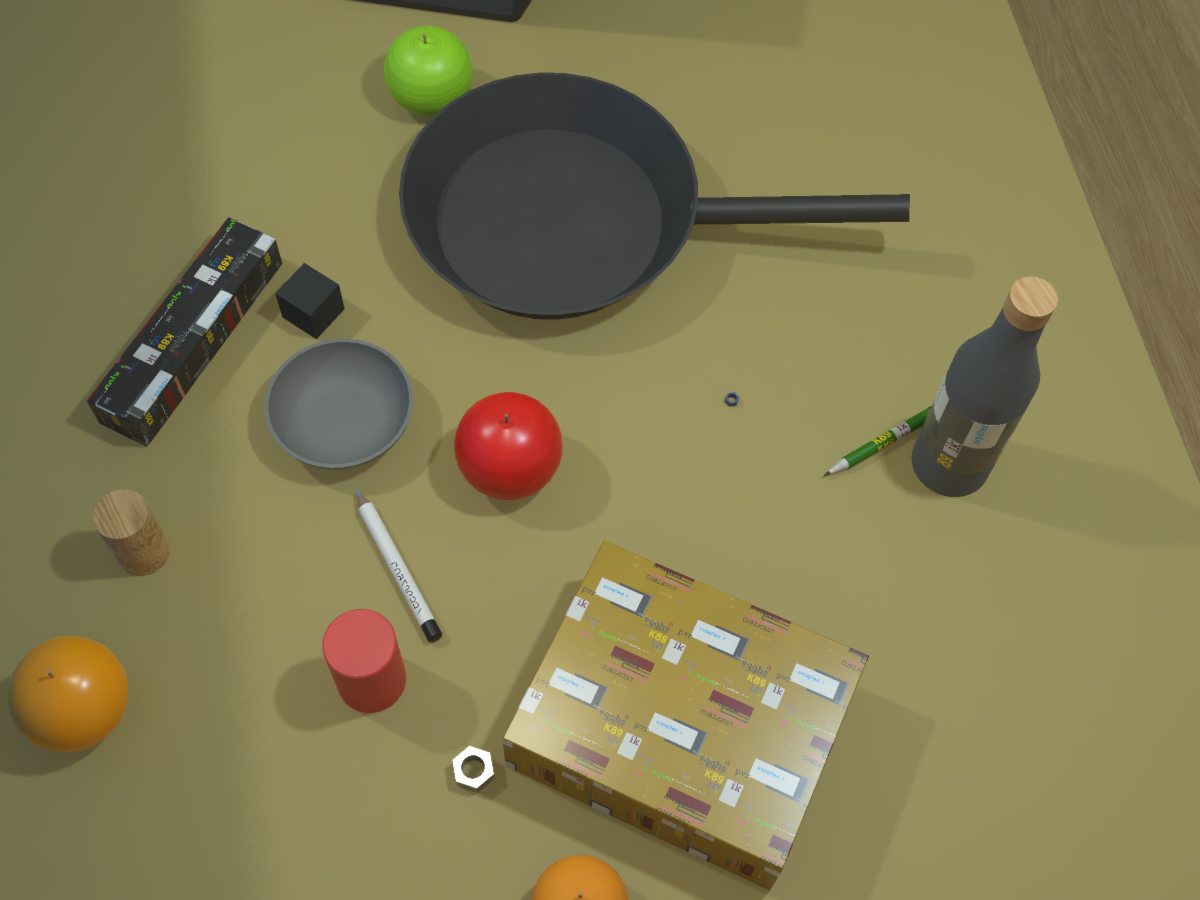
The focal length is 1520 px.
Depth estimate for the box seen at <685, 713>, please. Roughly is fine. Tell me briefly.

100cm, roughly.

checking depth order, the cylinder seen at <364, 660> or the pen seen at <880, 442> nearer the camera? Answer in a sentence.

That would be the cylinder.

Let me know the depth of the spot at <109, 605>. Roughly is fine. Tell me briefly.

Estimated at 109cm.

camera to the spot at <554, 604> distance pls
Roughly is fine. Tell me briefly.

Maybe 110cm.

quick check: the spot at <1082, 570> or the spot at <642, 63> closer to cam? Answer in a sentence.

The spot at <1082, 570> is closer to the camera.

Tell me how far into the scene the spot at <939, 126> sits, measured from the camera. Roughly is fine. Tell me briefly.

Roughly 131cm.

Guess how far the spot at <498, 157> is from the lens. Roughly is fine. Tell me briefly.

128cm, roughly.

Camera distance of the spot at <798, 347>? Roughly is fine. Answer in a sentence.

Its depth is about 121cm.

